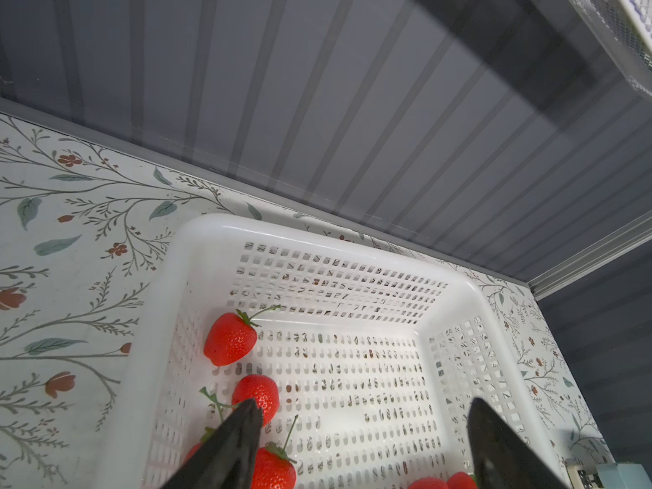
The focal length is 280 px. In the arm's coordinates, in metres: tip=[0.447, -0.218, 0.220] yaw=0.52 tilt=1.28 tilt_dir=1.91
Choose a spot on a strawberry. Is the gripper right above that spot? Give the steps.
Strawberry: pixel (232, 335)
Going straight down, the gripper lands at: (231, 484)
Gap right in the picture ≈ -0.035 m
Gap up in the picture ≈ 0.092 m
Picture right, in the arm's axes = (cos(yaw), sin(yaw)) = (cos(0.52), sin(0.52)) = (0.868, 0.497)
Picture up, in the arm's axes = (-sin(yaw), cos(yaw)) = (-0.497, 0.868)
Move = gap right × picture right + gap up × picture up = -0.035 × (0.868, 0.497) + 0.092 × (-0.497, 0.868) = (-0.076, 0.062) m
Goal = tip + move = (0.447, -0.218) + (-0.076, 0.062) = (0.371, -0.156) m
Length of the move = √((-0.076)² + 0.062²) = 0.098 m
Lined up (within 0.02 m)? 0.098 ≥ 0.02, so no
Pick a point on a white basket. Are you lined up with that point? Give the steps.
White basket: pixel (380, 349)
Going straight down, the gripper lands at: (231, 484)
Gap right in the picture ≈ 0.143 m
Gap up in the picture ≈ 0.136 m
Picture right, in the arm's axes = (cos(yaw), sin(yaw)) = (cos(0.52), sin(0.52)) = (0.868, 0.497)
Picture up, in the arm's axes = (-sin(yaw), cos(yaw)) = (-0.497, 0.868)
Move = gap right × picture right + gap up × picture up = 0.143 × (0.868, 0.497) + 0.136 × (-0.497, 0.868) = (0.057, 0.189) m
Goal = tip + move = (0.447, -0.218) + (0.057, 0.189) = (0.504, -0.029) m
Length of the move = √(0.057² + 0.189²) = 0.197 m
Lined up (within 0.02 m)? 0.197 ≥ 0.02, so no
